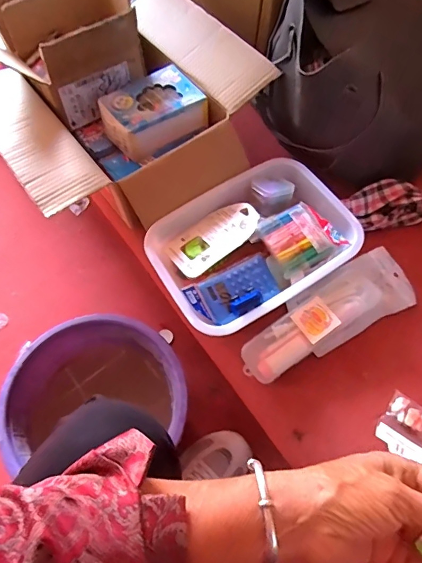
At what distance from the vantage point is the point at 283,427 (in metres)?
0.59

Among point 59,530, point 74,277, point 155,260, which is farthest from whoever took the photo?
point 74,277

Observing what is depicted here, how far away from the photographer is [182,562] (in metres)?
0.25

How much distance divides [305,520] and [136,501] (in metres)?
0.10

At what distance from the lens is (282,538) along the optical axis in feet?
0.84

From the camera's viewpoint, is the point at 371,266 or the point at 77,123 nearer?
the point at 371,266

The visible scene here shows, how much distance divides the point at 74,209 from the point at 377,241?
66.0cm

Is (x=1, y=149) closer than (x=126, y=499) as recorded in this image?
No

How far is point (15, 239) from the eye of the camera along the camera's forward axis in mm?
926

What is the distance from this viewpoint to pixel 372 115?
1.968 feet

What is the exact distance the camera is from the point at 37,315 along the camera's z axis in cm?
87.0

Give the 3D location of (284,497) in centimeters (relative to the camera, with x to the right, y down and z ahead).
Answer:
(4.5, 13.3, 25.8)

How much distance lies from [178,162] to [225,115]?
10.7 centimetres

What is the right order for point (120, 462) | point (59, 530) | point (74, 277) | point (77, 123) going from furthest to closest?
point (74, 277) > point (77, 123) > point (120, 462) > point (59, 530)

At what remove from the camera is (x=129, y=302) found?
94.2 centimetres

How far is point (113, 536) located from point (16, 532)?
5.5cm

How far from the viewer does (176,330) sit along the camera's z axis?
2.631 feet

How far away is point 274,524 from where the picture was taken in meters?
0.26

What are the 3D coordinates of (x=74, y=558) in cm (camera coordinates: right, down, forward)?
(-7.7, 15.5, 23.4)

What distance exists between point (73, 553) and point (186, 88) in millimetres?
650

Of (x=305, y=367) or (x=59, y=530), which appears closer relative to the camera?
(x=59, y=530)

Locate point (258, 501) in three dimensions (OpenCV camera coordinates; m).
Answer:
(0.029, 0.135, 0.257)

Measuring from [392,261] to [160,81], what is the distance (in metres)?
0.48
